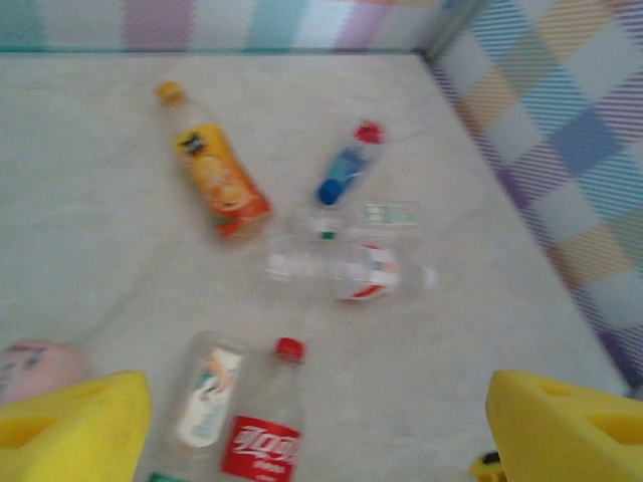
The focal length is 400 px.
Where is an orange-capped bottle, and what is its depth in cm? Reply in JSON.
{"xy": [239, 206], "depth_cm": 41.2}
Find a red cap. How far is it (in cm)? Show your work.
Location: (288, 348)
Edges: (277, 344), (303, 353)
Size in pixels = √((303 − 277)² + (353 − 344)²) = 28 px
True size ≈ 2.8 cm
Distance = focal length × true size / size in pixels = 400 × 2.8 / 28 = 40.0 cm
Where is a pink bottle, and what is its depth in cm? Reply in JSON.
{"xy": [36, 367], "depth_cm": 28.5}
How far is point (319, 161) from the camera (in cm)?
56.2
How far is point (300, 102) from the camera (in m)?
0.597
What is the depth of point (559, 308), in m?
0.639
